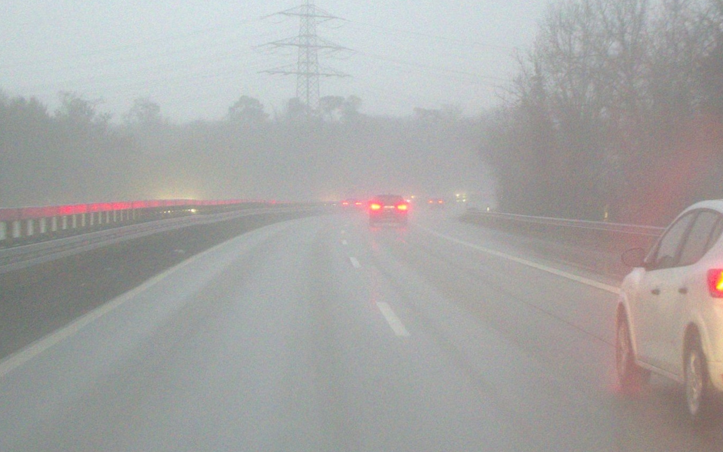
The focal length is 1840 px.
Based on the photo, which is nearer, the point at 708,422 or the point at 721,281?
the point at 708,422

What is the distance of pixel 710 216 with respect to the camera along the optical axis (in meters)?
10.4

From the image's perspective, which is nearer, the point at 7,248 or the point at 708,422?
the point at 708,422

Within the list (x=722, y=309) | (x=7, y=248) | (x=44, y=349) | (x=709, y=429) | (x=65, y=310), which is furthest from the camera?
(x=7, y=248)

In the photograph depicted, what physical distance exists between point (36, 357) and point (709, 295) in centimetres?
718

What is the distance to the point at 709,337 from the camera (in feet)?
33.6

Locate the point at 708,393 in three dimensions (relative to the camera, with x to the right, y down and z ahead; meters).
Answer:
(1.92, 0.92, 10.25)

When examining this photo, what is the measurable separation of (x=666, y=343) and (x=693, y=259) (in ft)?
7.38

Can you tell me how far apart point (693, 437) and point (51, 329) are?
10.2 m

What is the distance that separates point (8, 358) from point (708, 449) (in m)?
7.41

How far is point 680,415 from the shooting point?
10.3m

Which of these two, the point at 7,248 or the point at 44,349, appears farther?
the point at 7,248

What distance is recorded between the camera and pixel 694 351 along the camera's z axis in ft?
39.3

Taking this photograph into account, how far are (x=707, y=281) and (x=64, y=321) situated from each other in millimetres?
9499

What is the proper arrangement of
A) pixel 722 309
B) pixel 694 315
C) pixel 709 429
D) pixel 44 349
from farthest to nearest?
pixel 44 349 → pixel 694 315 → pixel 722 309 → pixel 709 429

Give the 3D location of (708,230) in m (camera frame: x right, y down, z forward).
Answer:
(1.92, 0.02, 10.21)

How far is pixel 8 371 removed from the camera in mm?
14925

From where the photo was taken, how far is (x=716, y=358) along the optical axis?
10819 mm

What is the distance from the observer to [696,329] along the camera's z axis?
12.1 m

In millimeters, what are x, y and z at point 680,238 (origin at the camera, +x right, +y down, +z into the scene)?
(1826, 69, 10580)

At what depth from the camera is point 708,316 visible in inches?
459

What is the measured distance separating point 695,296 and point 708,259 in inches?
75.4

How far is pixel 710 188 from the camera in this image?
33.5ft
